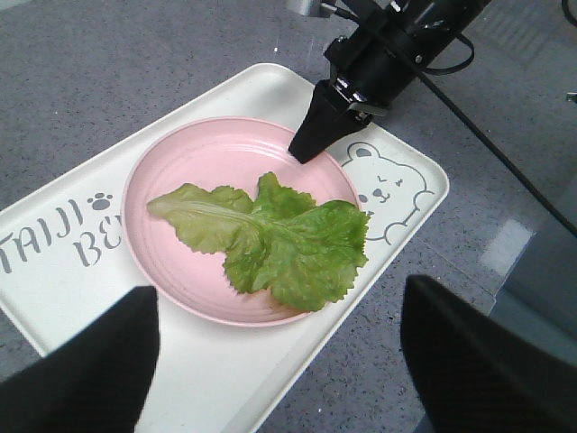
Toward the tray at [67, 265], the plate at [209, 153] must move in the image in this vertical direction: down.
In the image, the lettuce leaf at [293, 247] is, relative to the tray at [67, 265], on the right.
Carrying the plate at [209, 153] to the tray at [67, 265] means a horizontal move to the left in the frame.
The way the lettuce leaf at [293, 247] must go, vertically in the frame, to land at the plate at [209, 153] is up.
